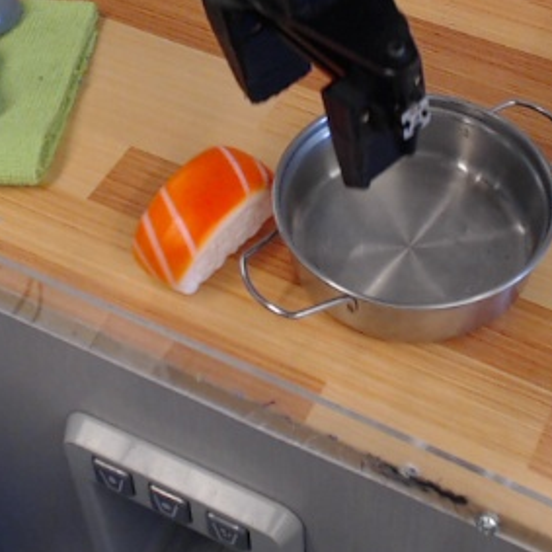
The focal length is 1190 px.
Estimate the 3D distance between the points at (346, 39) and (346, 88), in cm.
1.6
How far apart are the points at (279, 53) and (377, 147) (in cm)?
5.9
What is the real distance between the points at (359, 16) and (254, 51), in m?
0.071
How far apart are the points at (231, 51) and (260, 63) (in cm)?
1.2
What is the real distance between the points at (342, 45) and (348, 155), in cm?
4.4
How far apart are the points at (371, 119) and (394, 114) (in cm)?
0.9
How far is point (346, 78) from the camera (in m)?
0.340
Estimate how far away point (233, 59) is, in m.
0.399
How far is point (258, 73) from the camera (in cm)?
40.4
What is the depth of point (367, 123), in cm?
34.2
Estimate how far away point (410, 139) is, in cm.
37.5
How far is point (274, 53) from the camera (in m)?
0.404
